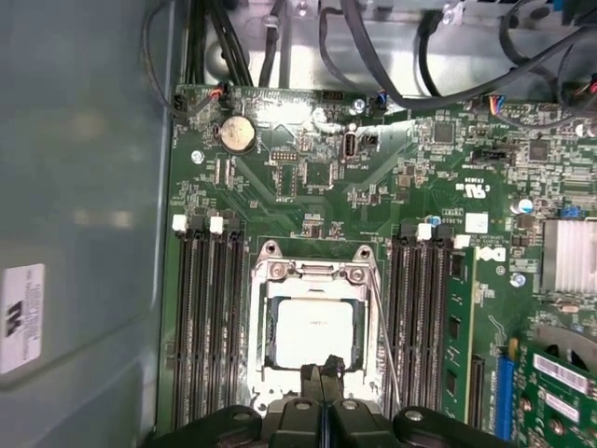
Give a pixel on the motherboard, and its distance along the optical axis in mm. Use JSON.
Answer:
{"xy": [280, 187], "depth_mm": 224}

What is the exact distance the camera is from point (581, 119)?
22.5cm

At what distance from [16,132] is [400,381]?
21.9 centimetres

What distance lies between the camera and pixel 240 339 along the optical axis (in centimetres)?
22.1

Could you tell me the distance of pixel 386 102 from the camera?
209 millimetres

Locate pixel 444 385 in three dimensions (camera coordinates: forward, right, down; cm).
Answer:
(21.5, 8.6, 9.2)

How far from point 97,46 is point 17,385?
0.412 feet

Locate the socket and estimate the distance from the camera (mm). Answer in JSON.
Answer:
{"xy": [313, 273], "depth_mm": 218}

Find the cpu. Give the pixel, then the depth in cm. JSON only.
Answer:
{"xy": [315, 331], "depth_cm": 21.4}

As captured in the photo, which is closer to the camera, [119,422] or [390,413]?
[119,422]

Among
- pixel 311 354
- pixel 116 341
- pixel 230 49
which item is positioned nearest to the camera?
pixel 116 341

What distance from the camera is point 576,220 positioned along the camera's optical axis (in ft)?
0.712

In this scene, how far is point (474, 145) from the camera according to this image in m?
0.225

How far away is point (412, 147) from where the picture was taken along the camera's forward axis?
0.737 ft

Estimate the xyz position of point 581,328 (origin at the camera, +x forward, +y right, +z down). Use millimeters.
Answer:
(224, 174, 61)

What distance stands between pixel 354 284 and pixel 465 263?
6.2 centimetres

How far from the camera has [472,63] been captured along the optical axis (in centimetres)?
23.8

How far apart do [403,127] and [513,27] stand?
10.6 centimetres

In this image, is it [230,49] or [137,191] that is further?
[230,49]

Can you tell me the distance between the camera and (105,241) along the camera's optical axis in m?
0.160
